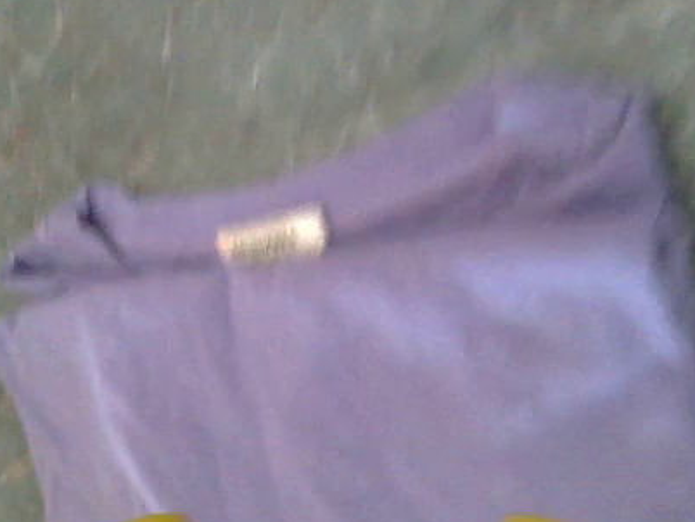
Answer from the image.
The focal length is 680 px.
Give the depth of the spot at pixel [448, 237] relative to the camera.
17.7cm
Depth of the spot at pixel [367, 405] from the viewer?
21.0cm
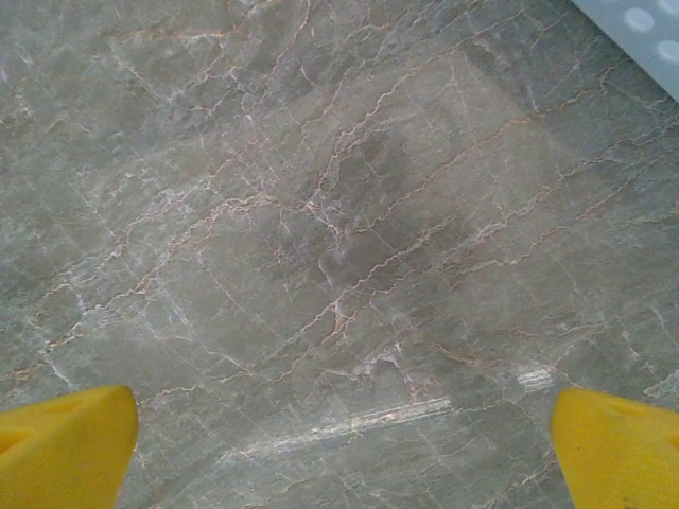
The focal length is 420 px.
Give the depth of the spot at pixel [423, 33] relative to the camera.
15.3cm
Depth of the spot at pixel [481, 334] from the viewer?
17.7cm
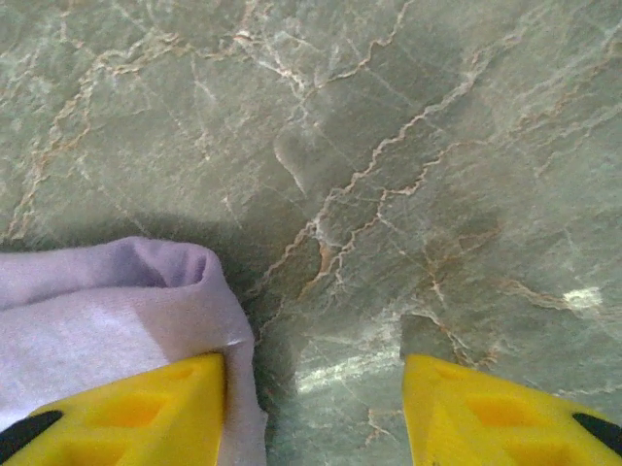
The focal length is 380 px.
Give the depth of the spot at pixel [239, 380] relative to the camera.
9.5cm
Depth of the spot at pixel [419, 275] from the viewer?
9.0cm
